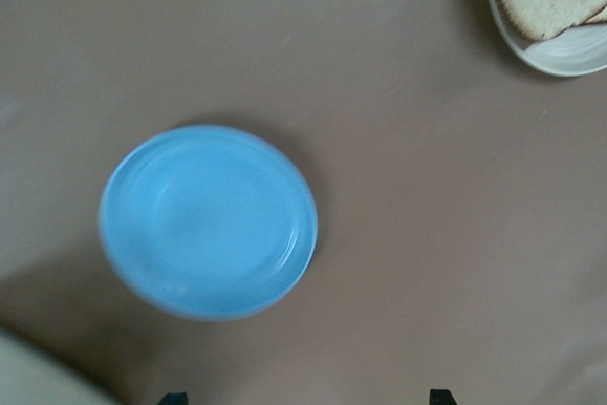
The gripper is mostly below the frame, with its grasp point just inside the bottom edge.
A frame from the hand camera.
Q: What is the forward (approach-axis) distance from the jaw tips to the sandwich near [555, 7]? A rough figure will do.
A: approximately 0.22 meters
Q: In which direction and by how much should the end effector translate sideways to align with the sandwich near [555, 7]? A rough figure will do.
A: 0.21 meters to the right
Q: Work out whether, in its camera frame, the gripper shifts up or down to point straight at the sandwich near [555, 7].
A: up
